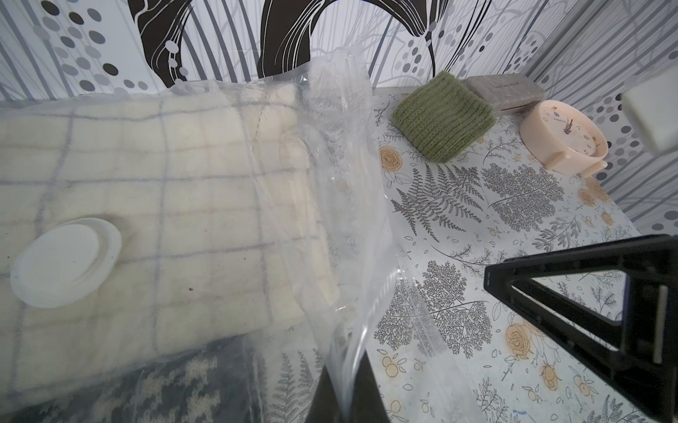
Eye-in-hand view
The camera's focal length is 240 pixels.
Operator: the depth at point column 522, row 134 (cm)?
Robot: 40.6
Operator: Distance between point column 522, row 314 and point column 104, row 288 please
In cm, please.
Robot: 25.5
Operator: Check if point column 140, row 252 is closer to camera than point column 522, row 314.
Robot: no
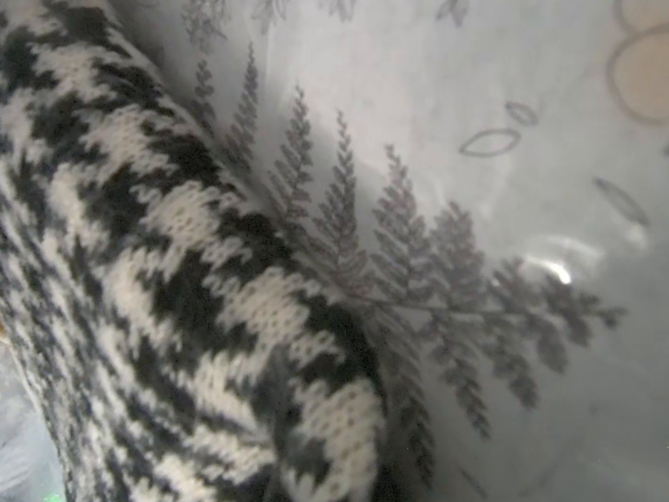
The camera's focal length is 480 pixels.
Operator: the depth at point column 449, row 181 (cm)?
Robot: 7.4
Operator: Distance between point column 90, row 46 and point column 138, row 465 please
In cm, please.
Robot: 9.4
Operator: Check if point column 220, row 236 is closer to camera than point column 138, row 465.
Robot: yes
